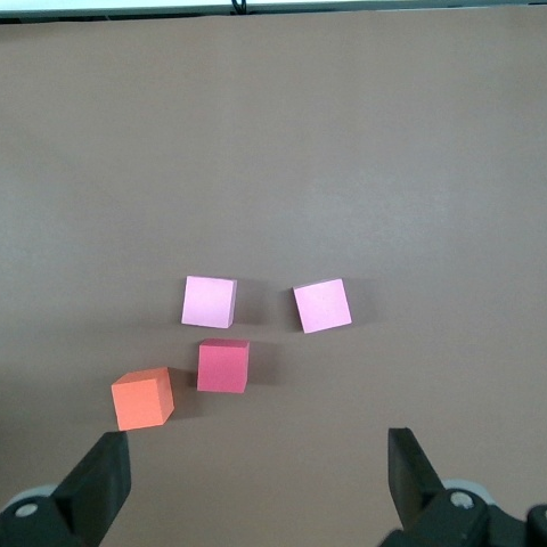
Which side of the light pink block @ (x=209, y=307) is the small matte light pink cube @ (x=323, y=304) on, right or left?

Right

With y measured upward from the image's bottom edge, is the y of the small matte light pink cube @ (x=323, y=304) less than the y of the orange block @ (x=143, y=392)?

No

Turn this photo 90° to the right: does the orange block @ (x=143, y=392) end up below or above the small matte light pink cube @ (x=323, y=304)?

Above

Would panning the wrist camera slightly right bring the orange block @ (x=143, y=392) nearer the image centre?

No

